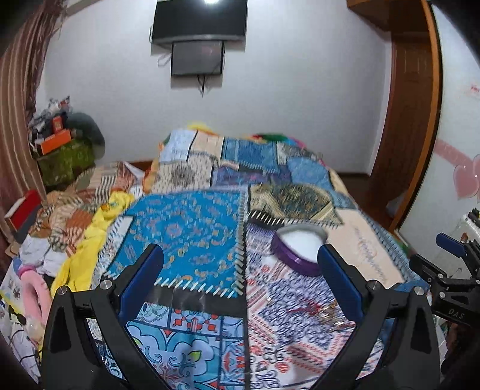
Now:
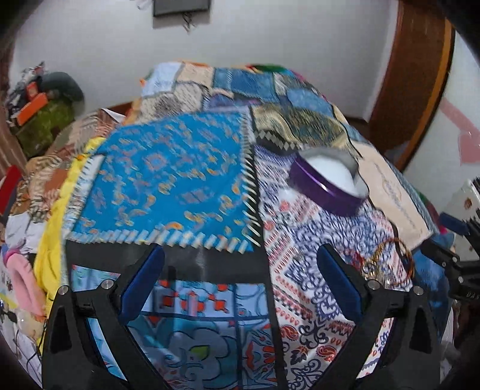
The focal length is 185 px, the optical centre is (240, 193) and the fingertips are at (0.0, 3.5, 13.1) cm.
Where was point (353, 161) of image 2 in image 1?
[324, 233]
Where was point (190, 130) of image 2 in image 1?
[200, 206]
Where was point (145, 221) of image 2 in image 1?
[167, 272]
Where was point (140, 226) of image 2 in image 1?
[164, 275]
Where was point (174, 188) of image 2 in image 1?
[187, 253]
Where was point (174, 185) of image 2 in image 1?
[187, 251]
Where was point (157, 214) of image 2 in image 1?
[175, 269]
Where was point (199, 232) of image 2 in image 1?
[203, 283]
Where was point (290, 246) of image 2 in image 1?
[264, 296]
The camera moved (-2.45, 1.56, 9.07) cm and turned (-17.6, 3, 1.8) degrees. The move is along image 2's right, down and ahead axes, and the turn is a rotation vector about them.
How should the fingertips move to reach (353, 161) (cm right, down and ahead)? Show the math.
In image 1: (324, 233)
Lens distortion: too large to triangulate
Depth ≈ 22.0 cm
Right of the camera ≈ 15.8 cm
Down from the camera ≈ -4.4 cm
Offset = (right, down, depth) - fingertips = (15.8, -4.4, 22.0) - (0.0, 3.5, 13.1) = (15.8, -7.9, 8.9) cm
Between the fingers? no
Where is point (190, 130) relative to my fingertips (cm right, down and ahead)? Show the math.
In image 1: (200, 206)
Lens distortion: too large to triangulate
Depth ≈ 27.0 cm
Right of the camera ≈ -7.8 cm
Down from the camera ≈ -9.8 cm
Offset = (right, down, depth) - fingertips = (-7.8, -9.8, 27.0) - (0.0, 3.5, 13.1) = (-7.8, -13.3, 13.9) cm
Between the fingers? no
